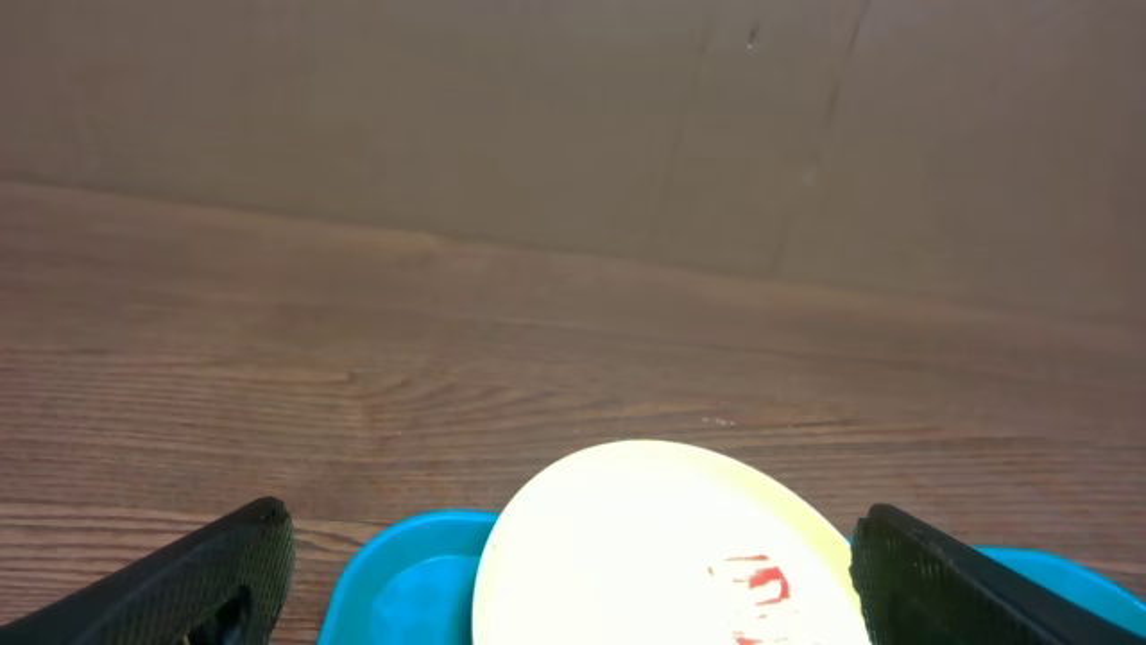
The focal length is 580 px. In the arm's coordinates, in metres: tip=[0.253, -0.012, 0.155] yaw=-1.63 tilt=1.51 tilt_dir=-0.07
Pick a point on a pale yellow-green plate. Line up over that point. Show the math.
Pale yellow-green plate: at (654, 547)
Where the gripper would land: below the image
Error right in the image: about 0.068 m
Error up in the image: about 0.125 m
Image right, in the arm's axes = (cos(yaw), sin(yaw)) = (cos(-1.63), sin(-1.63)) = (-0.059, -0.998)
Image up, in the arm's axes = (-sin(yaw), cos(yaw)) = (0.998, -0.059)
Move = error right * image right + error up * image up = 0.068 * (-0.059, -0.998) + 0.125 * (0.998, -0.059) = (0.121, -0.075) m
Goal = tip + move = (0.253, -0.012) + (0.121, -0.075) = (0.374, -0.087) m
Length of the move = sqrt(0.121^2 + (-0.075)^2) = 0.142 m
Lined up before the move (within 0.02 m)? 0.142 >= 0.02, so no
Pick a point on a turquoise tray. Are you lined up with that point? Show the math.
Turquoise tray: at (403, 592)
Where the gripper would land: below the image
Error right in the image: about -0.046 m
Error up in the image: about 0.097 m
Image right, in the arm's axes = (cos(yaw), sin(yaw)) = (cos(-1.63), sin(-1.63)) = (-0.059, -0.998)
Image up, in the arm's axes = (-sin(yaw), cos(yaw)) = (0.998, -0.059)
Move = error right * image right + error up * image up = -0.046 * (-0.059, -0.998) + 0.097 * (0.998, -0.059) = (0.100, 0.040) m
Goal = tip + move = (0.253, -0.012) + (0.100, 0.040) = (0.353, 0.028) m
Length of the move = sqrt(0.100^2 + 0.040^2) = 0.108 m
Lined up (within 0.02 m)? 0.108 >= 0.02, so no
